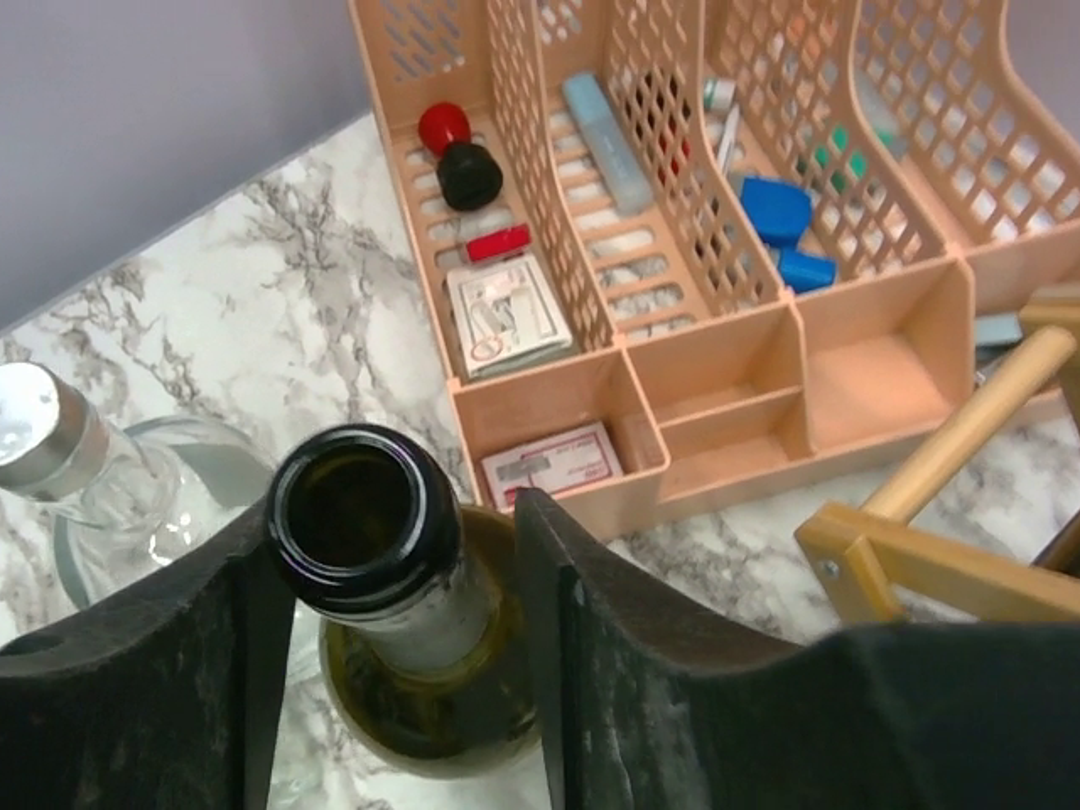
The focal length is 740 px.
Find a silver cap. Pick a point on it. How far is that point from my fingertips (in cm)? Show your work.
Where the fingertips would meet: pixel (411, 503), depth ≈ 14.9 cm
Silver cap: pixel (29, 437), depth ≈ 18.8 cm
Ahead = object depth − fingertip depth = 18.8 − 14.9 = 3.9 cm
Right of the fingertips ≈ -10.1 cm
Down from the fingertips ≈ -1.2 cm
Distance = √(ahead² + right² + down²) = √(3.9² + (-10.1)² + (-1.2)²) = 10.9 cm
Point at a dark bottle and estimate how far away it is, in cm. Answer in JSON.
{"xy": [395, 557], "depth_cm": 10.1}
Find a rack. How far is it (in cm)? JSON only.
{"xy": [758, 388], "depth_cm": 37.8}
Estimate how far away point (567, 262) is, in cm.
40.7
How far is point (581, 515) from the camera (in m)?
0.34
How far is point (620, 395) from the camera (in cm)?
35.3
